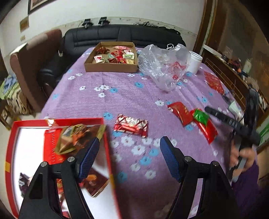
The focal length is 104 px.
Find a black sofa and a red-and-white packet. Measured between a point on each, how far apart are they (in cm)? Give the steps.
Black sofa: at (117, 36), depth ≈ 111.0 cm
Red-and-white packet: at (131, 125), depth ≈ 21.7 cm
Gap in the image plane ≈ 102.2 cm
Depth gap = 111.0 − 21.7 = 89.3 cm
Straight-line distance = √(gap in the image plane² + depth gap²) = √(102.2² + 89.3²) = 135.7 cm
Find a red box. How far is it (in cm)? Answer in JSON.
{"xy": [58, 120], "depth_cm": 18.1}
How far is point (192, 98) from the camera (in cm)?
31.4
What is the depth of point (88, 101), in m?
0.263
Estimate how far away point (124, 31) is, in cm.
109.0
